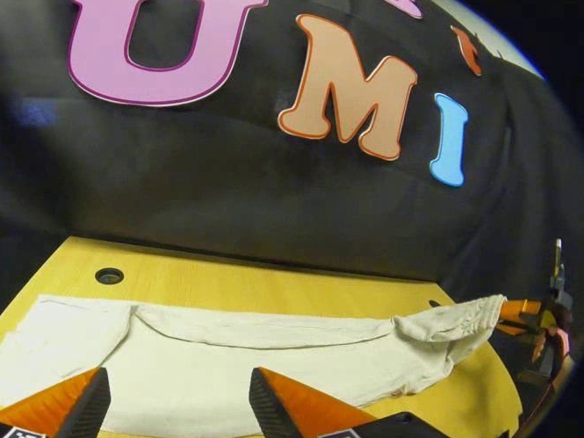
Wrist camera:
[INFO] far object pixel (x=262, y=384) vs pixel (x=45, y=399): pixel (x=262, y=384)
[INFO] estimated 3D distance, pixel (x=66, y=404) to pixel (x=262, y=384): 0.090 m
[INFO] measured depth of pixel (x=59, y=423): 0.046 m
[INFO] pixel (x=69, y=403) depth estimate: 0.061 m
